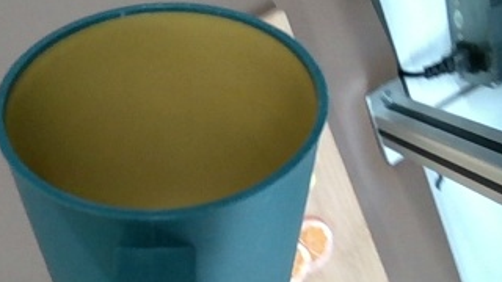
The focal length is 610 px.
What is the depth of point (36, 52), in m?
0.157
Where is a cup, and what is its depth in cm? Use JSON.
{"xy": [159, 126], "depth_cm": 20.2}
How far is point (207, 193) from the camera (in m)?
0.220
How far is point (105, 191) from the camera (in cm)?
21.0
